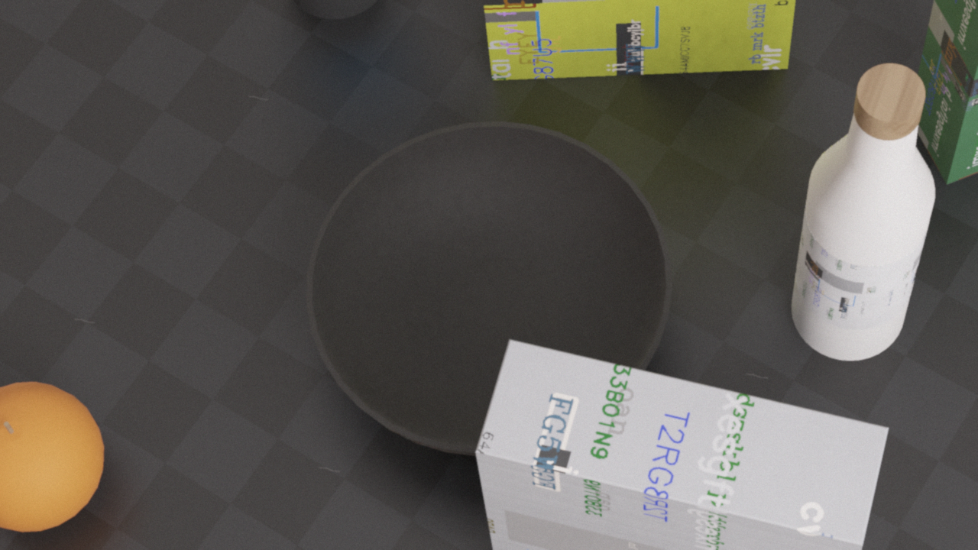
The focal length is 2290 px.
Query: Tell me how far into the scene the bottle at <865, 222> sits, measured from the camera.
Result: Its depth is about 1.07 meters.
Query: Checking: how far is the bowl at <480, 273> from my camera right now?
Result: Somewhere near 1.24 meters.
Query: I want to know how far the spot at <697, 24> is from the camera.
Result: Its depth is about 1.24 meters.
Query: Depth of the spot at <627, 312> from the viewer?
Result: That's 1.21 meters.
